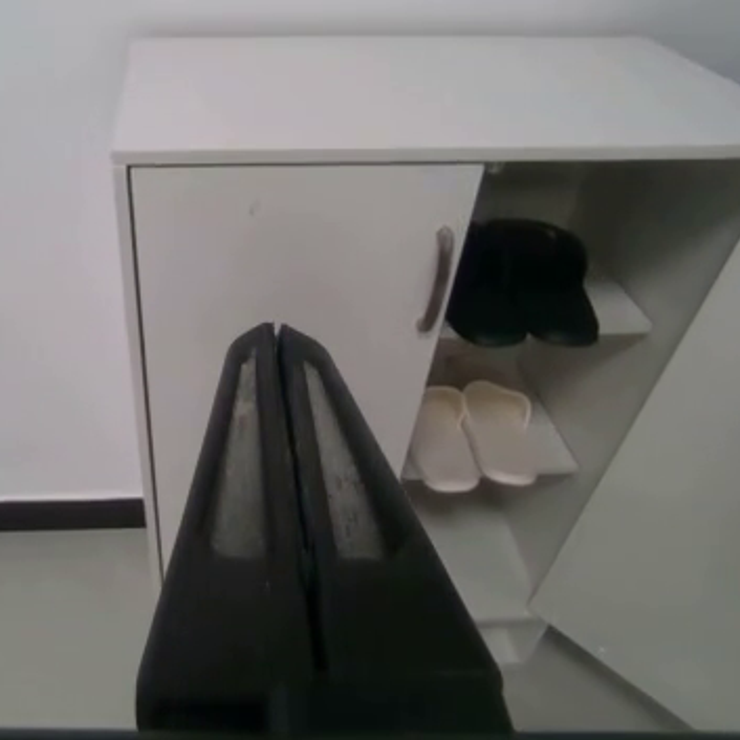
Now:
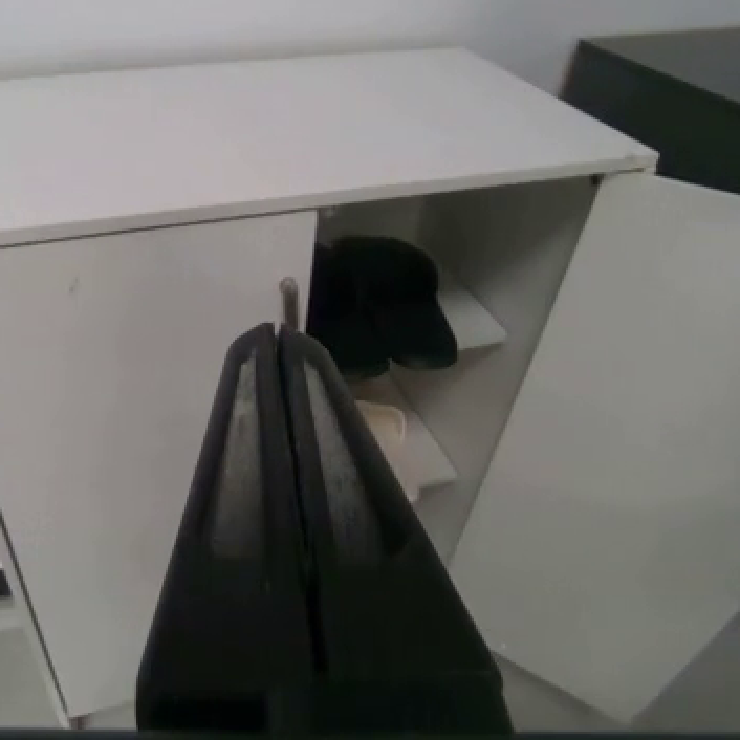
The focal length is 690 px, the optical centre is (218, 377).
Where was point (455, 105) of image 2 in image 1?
[632, 86]
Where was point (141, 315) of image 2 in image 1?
[307, 246]
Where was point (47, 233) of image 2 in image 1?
[240, 158]
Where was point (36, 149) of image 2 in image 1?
[231, 92]
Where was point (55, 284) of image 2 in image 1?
[239, 206]
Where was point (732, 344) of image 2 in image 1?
out of view
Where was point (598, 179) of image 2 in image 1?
out of view
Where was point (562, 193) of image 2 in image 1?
[735, 180]
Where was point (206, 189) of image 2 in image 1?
[384, 135]
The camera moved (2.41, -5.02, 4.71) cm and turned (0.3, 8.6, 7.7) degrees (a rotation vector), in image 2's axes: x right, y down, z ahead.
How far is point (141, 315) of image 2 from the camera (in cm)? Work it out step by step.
Same point in image 1: (307, 246)
Lens distortion: small
With the camera's turn undone = (307, 246) rotated by (-0.3, -8.6, -7.7) degrees = (185, 247)
Parallax in y = 247 - 315 = -68 px
Pixels from centre = 247 - 377 = -130 px
Depth = (focal length * move down - pixels from centre * move ahead) / parallax = (690 * (-5.02) - (-130) * 4.71) / (-68) = (-3463.8 - (-612.3)) / (-68) = -2851.5 / (-68) = 41.9 cm
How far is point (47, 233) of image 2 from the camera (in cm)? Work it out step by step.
Same point in image 1: (240, 158)
Lens distortion: small
With the camera's turn undone = (240, 158) rotated by (-0.3, -8.6, -7.7) degrees = (107, 166)
Parallax in y = 166 - 233 = -67 px
Pixels from centre = 166 - 377 = -211 px
Depth = (focal length * move down - pixels from centre * move ahead) / parallax = (690 * (-5.02) - (-211) * 4.71) / (-67) = (-3463.8 - (-993.81)) / (-67) = -2469.99 / (-67) = 36.9 cm
